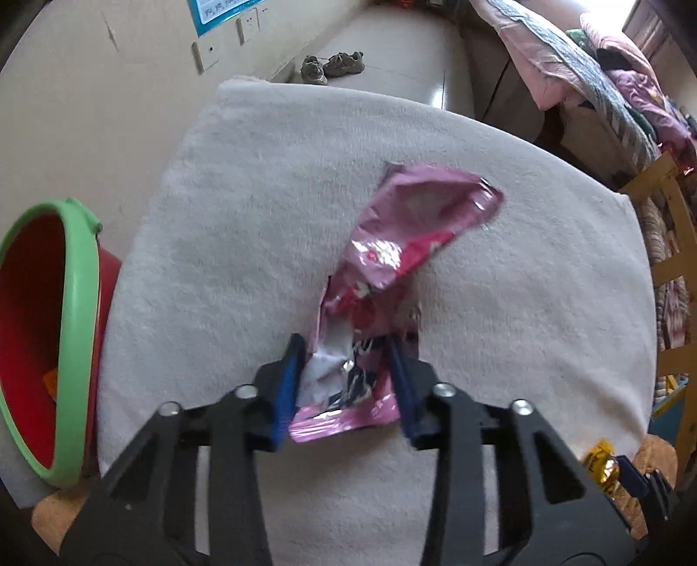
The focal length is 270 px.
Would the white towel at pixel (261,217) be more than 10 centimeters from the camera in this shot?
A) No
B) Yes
B)
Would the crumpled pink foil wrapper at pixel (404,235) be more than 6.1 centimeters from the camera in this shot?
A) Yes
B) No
A)
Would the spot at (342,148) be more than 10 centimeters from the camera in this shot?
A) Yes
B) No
A)
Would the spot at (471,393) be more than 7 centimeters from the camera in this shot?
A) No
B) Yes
B)
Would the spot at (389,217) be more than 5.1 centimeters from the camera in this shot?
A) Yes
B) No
A)
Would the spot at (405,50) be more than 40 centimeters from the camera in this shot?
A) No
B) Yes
B)
